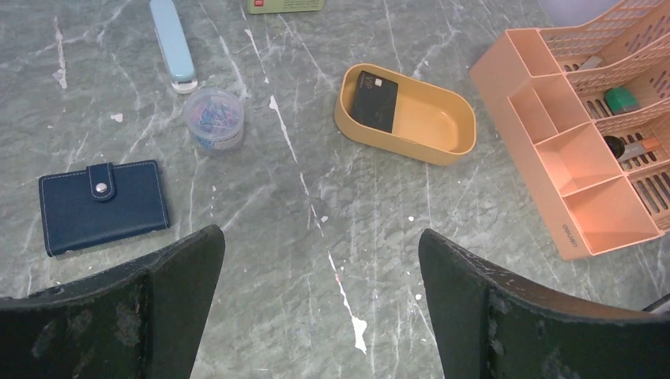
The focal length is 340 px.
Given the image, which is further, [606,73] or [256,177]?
[606,73]

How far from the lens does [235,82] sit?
43.7 centimetres

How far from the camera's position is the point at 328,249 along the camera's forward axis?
1.276 ft

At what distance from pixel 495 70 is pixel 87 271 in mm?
573

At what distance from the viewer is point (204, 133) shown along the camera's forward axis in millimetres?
347

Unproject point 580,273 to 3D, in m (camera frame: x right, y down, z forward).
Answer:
(0.342, 0.114, 0.468)

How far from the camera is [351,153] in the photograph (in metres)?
0.443

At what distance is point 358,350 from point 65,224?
31.0cm

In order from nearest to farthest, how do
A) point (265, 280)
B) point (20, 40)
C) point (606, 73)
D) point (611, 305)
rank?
1. point (265, 280)
2. point (20, 40)
3. point (611, 305)
4. point (606, 73)

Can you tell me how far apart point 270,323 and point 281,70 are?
320 mm

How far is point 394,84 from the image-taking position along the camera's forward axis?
18.17 inches

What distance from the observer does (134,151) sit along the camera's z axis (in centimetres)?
37.2

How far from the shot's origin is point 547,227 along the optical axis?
0.482m

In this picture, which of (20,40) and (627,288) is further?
(627,288)

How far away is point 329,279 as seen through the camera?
1.235 ft

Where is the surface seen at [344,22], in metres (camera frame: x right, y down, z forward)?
(0.017, -0.262, 0.526)

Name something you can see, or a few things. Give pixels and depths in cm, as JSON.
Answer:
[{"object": "tray", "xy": [442, 126], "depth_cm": 49.3}, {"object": "clip tub", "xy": [213, 118], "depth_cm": 35.1}, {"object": "holder", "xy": [103, 204], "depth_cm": 32.8}]

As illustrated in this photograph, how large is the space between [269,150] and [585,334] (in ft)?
1.274
